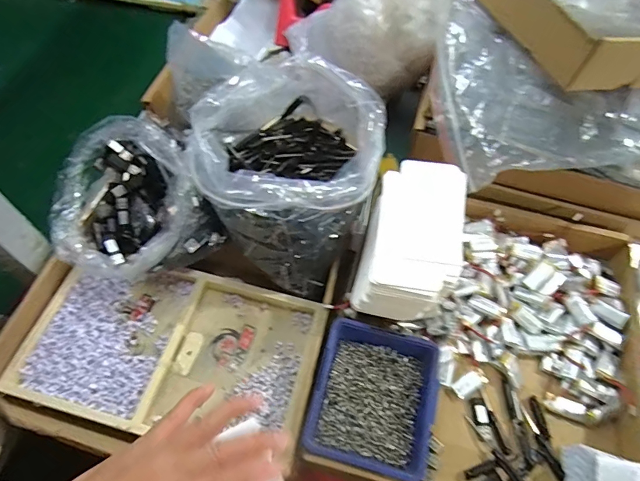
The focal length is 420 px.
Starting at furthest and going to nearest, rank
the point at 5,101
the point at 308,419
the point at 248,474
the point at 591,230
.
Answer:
1. the point at 5,101
2. the point at 591,230
3. the point at 308,419
4. the point at 248,474

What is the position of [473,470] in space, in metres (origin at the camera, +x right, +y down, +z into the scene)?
(0.165, 0.248, 0.451)

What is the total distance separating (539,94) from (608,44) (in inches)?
3.83

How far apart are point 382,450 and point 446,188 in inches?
11.77

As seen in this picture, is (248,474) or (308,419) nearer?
(248,474)

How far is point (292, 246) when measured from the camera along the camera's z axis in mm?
472

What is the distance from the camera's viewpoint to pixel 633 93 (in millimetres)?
497

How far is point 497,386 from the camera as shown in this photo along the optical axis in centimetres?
49.9

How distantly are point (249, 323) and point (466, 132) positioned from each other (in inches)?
14.10

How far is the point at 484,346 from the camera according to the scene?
0.515 meters

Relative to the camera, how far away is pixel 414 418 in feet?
1.467

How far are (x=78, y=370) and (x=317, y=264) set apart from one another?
304mm

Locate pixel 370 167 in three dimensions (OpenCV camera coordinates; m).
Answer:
(0.053, -0.077, 0.440)

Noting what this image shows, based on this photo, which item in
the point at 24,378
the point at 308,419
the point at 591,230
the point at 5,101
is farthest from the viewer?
the point at 5,101

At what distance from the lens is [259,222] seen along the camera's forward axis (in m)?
0.455

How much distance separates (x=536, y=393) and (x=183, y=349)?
0.424m

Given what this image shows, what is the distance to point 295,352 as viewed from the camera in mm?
507

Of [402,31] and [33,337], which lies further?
[402,31]

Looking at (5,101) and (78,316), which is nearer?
(78,316)

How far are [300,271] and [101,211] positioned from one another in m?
0.289

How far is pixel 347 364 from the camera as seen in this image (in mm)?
473

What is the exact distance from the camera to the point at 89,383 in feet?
1.565

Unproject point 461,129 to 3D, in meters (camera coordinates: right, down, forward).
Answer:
(0.173, -0.136, 0.511)
